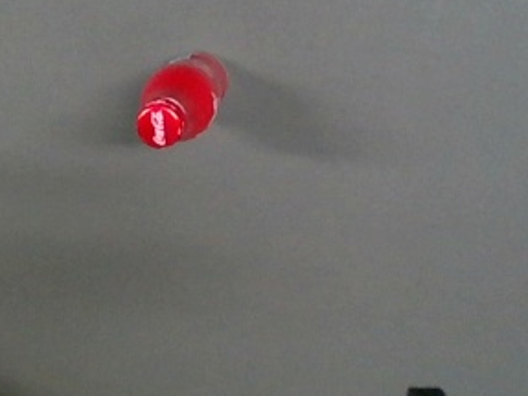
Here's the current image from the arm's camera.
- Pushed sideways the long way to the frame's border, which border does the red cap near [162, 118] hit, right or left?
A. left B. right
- B
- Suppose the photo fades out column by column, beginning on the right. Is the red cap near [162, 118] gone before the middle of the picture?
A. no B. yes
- A
